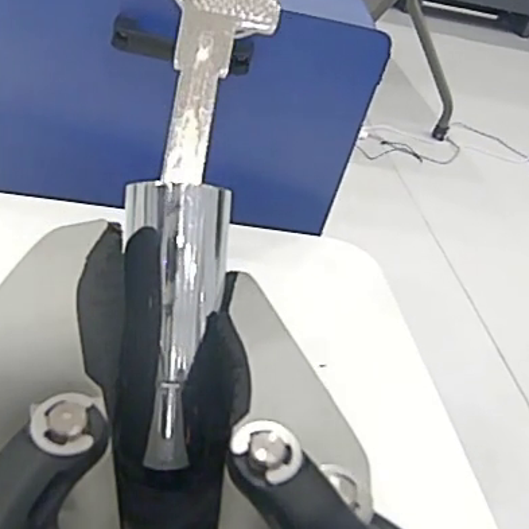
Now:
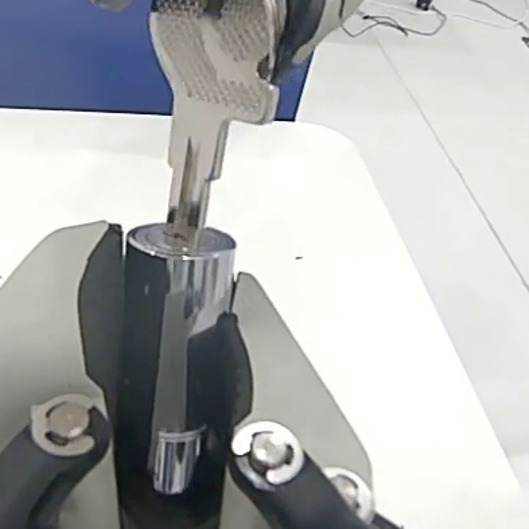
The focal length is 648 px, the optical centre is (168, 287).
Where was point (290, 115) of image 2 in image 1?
[316, 229]
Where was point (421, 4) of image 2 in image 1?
[437, 135]
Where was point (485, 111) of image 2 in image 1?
[495, 239]
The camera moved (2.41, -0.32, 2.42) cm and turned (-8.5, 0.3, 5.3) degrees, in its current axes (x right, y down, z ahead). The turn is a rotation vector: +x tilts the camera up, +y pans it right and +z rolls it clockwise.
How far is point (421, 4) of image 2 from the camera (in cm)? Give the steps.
Same point in image 1: (437, 135)
Lens distortion: too large to triangulate
Depth by eye ≈ 248.1 cm
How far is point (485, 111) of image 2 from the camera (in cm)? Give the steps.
Same point in image 1: (495, 239)
Lens distortion: small
Corrected for the turn = (495, 239) rotated by (8.5, -0.3, -5.3) degrees = (489, 110)
Shift in x = 489 - 485 = 4 px, too small to triangulate
Depth by eye ≈ 199.7 cm
